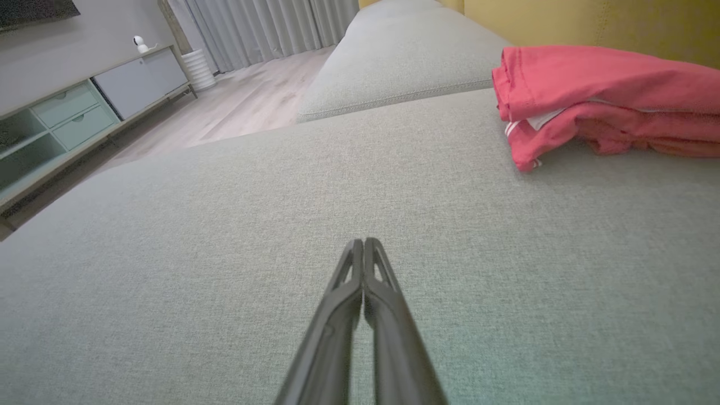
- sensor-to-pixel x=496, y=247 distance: 19 centimetres.
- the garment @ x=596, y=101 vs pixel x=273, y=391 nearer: Pixel x=273, y=391.
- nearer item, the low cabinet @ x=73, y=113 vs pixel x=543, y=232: Pixel x=543, y=232.
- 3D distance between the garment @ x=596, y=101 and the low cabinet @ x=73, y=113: 256 centimetres.
